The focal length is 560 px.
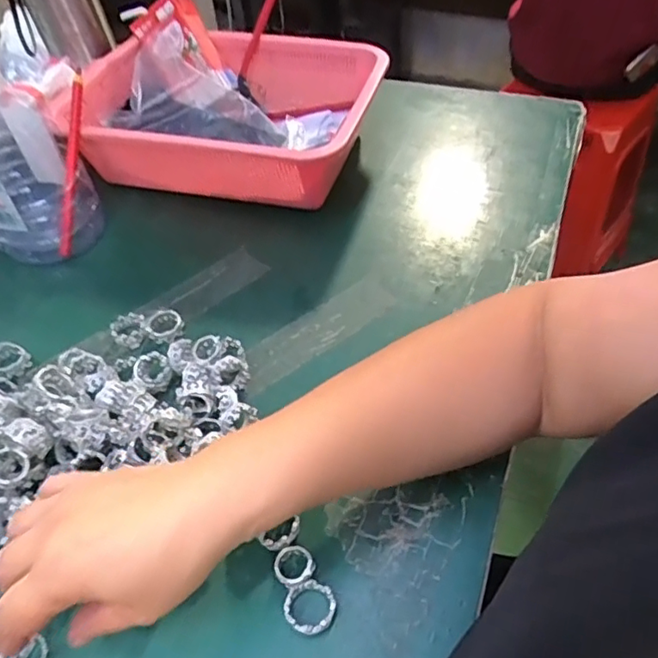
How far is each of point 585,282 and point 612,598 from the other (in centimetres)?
17.0

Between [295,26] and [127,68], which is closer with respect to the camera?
[127,68]

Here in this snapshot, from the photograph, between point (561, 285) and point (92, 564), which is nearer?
point (92, 564)

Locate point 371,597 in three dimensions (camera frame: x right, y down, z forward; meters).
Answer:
(0.024, 0.154, 0.312)

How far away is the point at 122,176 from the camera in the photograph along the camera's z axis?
22.47 inches

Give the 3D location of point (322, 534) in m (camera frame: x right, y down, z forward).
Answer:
(-0.004, 0.126, 0.336)

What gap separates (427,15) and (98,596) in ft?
6.753

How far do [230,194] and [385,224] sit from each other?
15.4 centimetres

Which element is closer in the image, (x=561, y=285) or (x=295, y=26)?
(x=561, y=285)

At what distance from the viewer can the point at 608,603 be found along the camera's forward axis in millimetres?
177

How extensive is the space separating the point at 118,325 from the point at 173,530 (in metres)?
0.251

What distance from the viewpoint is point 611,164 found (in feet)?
4.061

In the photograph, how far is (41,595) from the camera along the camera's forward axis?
0.243 metres

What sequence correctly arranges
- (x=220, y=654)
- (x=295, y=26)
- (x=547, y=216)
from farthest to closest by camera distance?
(x=295, y=26) > (x=547, y=216) > (x=220, y=654)

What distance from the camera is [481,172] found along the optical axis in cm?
58.1

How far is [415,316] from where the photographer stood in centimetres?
45.5

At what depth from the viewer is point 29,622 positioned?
24.8cm

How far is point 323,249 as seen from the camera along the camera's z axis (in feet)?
1.688

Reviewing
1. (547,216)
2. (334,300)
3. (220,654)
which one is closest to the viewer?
(220,654)

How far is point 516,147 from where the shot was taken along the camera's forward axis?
59.8cm

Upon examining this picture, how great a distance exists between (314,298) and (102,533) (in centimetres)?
27.3

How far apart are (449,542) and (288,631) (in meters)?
0.106

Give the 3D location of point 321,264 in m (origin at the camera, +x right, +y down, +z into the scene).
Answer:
(-0.006, -0.057, 0.503)
